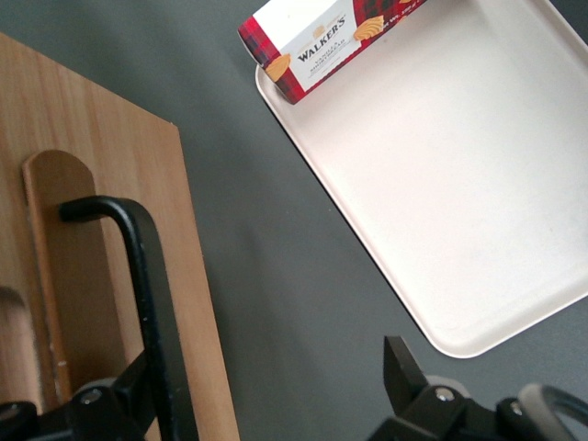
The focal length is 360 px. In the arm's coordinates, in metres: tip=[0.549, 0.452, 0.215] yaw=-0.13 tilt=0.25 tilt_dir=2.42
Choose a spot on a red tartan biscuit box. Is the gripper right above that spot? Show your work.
Red tartan biscuit box: at (318, 41)
Where the gripper would land: (336, 271)
Offset right in the image: about 0.000 m
Offset up in the image: about 0.211 m
Image right, in the arm's axes = (cos(yaw), sin(yaw)) = (cos(-0.13), sin(-0.13)) = (0.992, -0.130)
Image up, in the arm's axes = (-sin(yaw), cos(yaw)) = (0.130, 0.992)
Move = offset right * image right + offset up * image up = 0.000 * (0.992, -0.130) + 0.211 * (0.130, 0.992) = (0.027, 0.209) m
Target = tip + move = (0.549, 0.452) + (0.027, 0.209) = (0.576, 0.661) m
Length of the move = sqrt(0.027^2 + 0.209^2) = 0.211 m
Lined up (within 0.02 m)? 0.211 >= 0.02, so no
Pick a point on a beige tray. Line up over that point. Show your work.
Beige tray: at (459, 174)
Where the gripper would land: (336, 271)
Offset right in the image: about 0.127 m
Offset up in the image: about 0.097 m
Image right, in the arm's axes = (cos(yaw), sin(yaw)) = (cos(-0.13), sin(-0.13)) = (0.992, -0.130)
Image up, in the arm's axes = (-sin(yaw), cos(yaw)) = (0.130, 0.992)
Move = offset right * image right + offset up * image up = 0.127 * (0.992, -0.130) + 0.097 * (0.130, 0.992) = (0.139, 0.080) m
Target = tip + move = (0.549, 0.452) + (0.139, 0.080) = (0.688, 0.532) m
Length of the move = sqrt(0.139^2 + 0.080^2) = 0.160 m
Lined up before moving (within 0.02 m)? 0.160 >= 0.02, so no
